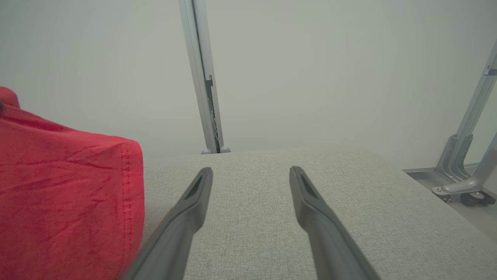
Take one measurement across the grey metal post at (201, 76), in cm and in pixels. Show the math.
Physical size ≈ 7.3 cm
Edges: (192, 78), (214, 74)
Size in the image = sqrt((214 - 192)^2 + (78 - 74)^2) = 22 px
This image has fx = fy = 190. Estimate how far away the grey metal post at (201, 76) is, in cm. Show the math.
Distance from the camera = focal length * physical size / size in the image = 190 * 7.3 / 22 = 63.0 cm
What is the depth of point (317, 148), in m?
0.440
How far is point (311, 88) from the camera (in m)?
0.664
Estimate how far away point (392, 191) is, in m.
0.291
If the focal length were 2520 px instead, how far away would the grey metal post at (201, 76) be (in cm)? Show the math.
Distance from the camera = focal length * physical size / size in the image = 2520 * 7.3 / 22 = 836.2 cm
